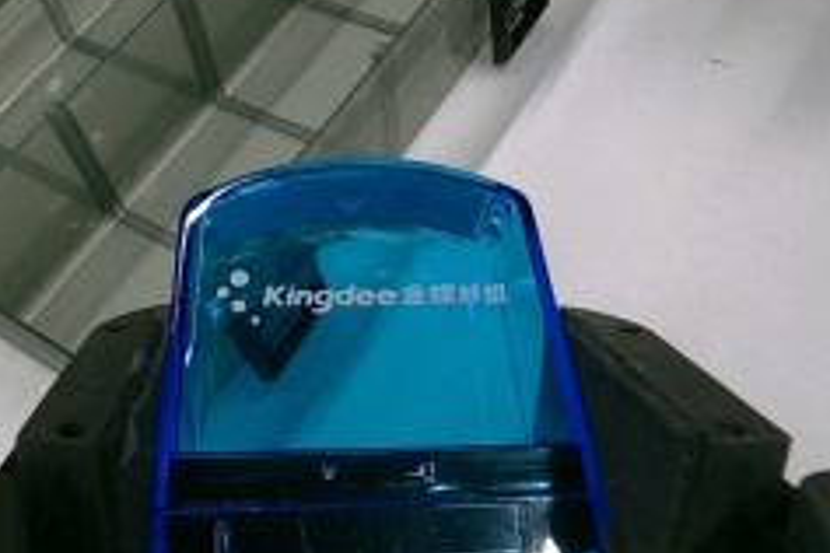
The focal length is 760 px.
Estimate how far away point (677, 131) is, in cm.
20.3
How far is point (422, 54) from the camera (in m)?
0.188
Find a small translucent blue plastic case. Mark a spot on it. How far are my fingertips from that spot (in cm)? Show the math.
Where the fingertips would meet: pixel (383, 381), depth ≈ 11.2 cm
Small translucent blue plastic case: pixel (379, 477), depth ≈ 8.8 cm
Forward = object depth − fingertip depth = 8.8 − 11.2 = -2.4 cm
Right of the fingertips ≈ -0.2 cm
Down from the fingertips ≈ 1.1 cm
Straight-line distance = √(forward² + right² + down²) = √((-2.4)² + (-0.2)² + 1.1²) = 2.6 cm
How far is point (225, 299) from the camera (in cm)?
9.9
